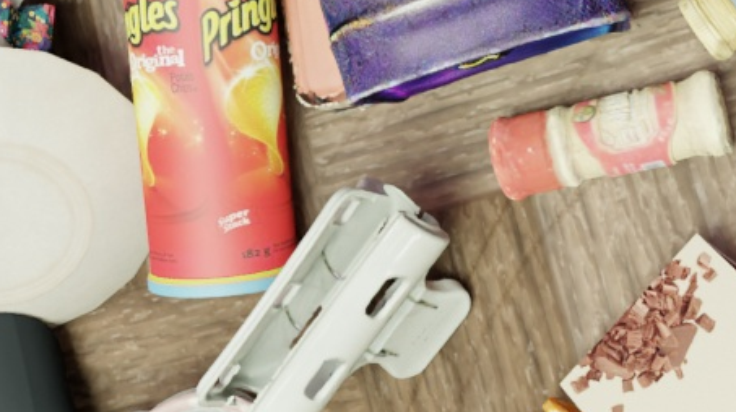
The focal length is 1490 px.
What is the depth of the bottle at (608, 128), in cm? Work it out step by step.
Edge pixels: (490, 160), (726, 108)
Physical span ≈ 11.4 cm
Span in the image = √((726 − 490)² + (160 − 108)²) = 242 px
Depth = focal length × physical span / span in the image = 1490 × 11.4 / 242 = 70.2 cm
